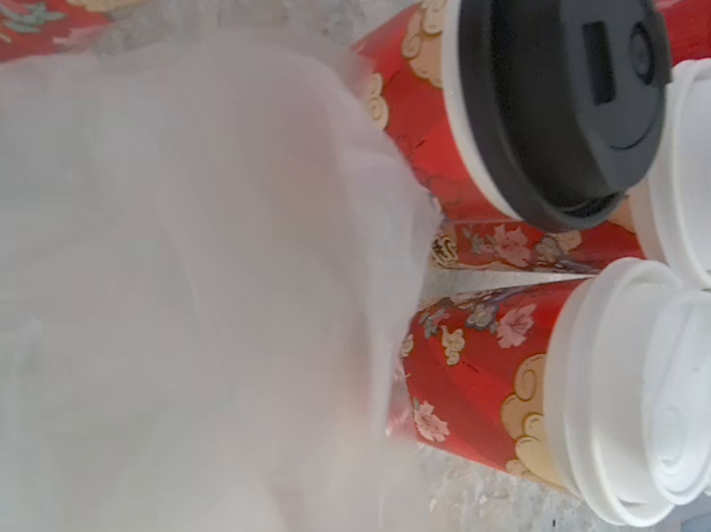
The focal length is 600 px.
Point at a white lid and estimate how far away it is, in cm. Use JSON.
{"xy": [645, 337], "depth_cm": 19.1}
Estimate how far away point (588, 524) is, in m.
0.50
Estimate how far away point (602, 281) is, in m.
0.21
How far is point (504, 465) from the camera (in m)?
0.24
